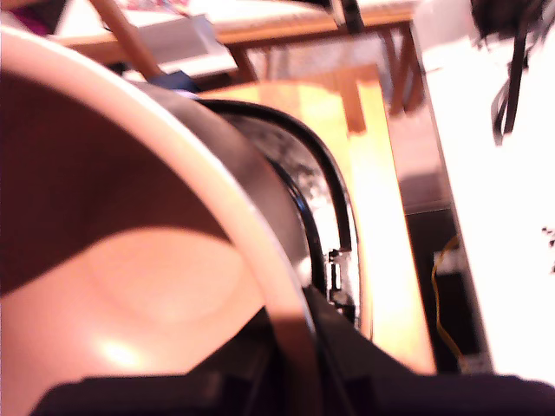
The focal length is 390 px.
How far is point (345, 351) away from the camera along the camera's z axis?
0.087m

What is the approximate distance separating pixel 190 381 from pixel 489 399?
0.041 meters

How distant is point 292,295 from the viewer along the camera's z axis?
88 mm

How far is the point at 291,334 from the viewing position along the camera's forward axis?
0.299 ft

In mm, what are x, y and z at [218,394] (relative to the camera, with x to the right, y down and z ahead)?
(-9, 27, 57)

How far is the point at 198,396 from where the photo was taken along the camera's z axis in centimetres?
5.5

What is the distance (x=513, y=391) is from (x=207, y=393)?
0.138 ft

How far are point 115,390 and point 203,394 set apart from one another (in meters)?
0.013

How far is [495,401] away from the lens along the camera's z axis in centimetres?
5.2

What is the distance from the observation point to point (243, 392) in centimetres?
7.0

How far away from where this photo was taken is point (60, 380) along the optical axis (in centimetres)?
16.3

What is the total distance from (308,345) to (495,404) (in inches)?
1.81

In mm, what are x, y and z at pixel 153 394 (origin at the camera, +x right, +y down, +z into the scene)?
(-18, 27, 56)

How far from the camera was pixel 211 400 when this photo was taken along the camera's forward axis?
55 millimetres

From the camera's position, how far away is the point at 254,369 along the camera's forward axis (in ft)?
0.268

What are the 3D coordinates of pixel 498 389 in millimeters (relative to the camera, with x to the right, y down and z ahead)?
(30, 25, 54)
